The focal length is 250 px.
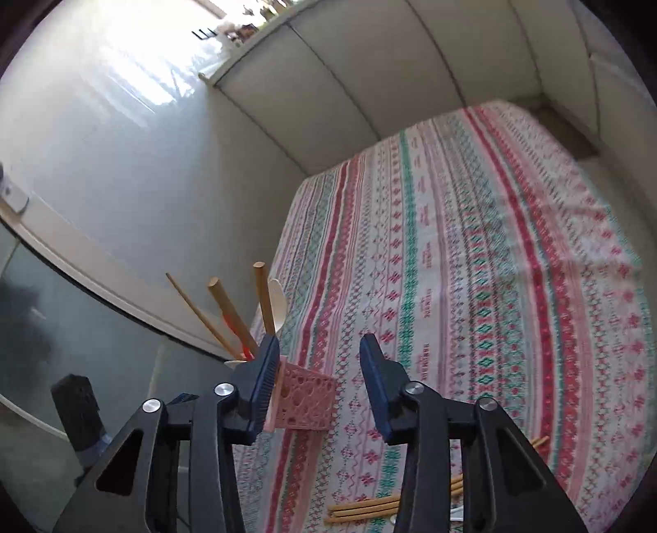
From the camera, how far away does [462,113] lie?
1.280 feet

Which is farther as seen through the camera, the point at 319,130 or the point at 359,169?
the point at 319,130

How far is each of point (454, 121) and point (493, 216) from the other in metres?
0.278

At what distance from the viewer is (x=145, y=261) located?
500mm

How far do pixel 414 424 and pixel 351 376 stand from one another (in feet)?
0.792

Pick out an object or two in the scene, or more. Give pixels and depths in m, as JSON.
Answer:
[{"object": "patterned tablecloth", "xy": [472, 267], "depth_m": 0.267}]

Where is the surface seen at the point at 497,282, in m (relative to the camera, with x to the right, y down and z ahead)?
(0.193, 0.006, 0.227)

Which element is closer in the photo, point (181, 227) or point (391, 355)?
point (391, 355)

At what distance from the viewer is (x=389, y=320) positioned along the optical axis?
0.981 feet

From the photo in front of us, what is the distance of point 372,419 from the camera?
246mm

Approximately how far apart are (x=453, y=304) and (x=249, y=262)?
0.657 metres

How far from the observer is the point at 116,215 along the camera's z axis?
442 millimetres

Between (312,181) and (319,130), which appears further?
(319,130)

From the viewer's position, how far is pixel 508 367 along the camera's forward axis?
18.5 cm

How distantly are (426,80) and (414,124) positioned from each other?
209mm

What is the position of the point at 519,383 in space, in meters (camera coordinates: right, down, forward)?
(0.190, 0.102, 0.169)

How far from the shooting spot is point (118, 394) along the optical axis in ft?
0.972

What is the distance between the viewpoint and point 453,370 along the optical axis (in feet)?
0.726
